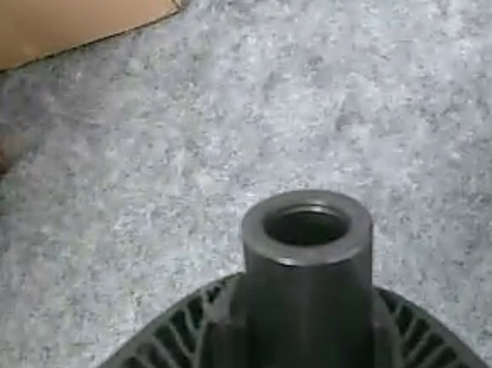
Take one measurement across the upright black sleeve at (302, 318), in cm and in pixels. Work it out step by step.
Physical size ~ 2.4 cm
Opposite edges: (208, 318), (372, 318)
Size in pixels = 372 - 208 = 164 px
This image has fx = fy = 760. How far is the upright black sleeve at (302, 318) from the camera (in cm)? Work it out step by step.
Depth = focal length * physical size / size in pixels = 760 * 2.4 / 164 = 11.1 cm
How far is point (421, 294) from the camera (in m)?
0.23
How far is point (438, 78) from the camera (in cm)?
25.5
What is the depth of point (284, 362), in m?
0.11
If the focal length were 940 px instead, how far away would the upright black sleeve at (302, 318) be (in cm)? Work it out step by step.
Depth = focal length * physical size / size in pixels = 940 * 2.4 / 164 = 13.8 cm
